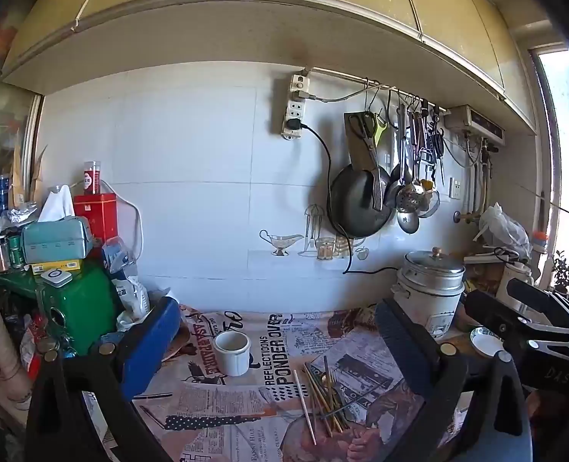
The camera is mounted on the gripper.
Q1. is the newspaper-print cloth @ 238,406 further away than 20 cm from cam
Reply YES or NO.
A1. YES.

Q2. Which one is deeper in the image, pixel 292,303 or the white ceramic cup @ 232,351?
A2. Pixel 292,303 is further.

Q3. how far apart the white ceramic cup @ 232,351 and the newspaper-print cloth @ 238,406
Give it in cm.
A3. It comes to 13.5 cm.

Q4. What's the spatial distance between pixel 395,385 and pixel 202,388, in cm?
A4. Straight line: 48.9 cm.

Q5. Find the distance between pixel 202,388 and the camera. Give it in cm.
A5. Depth: 44.3 cm.

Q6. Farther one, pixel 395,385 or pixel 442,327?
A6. I'd go with pixel 442,327.

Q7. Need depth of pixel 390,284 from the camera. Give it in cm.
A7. I'd estimate 82.3 cm.

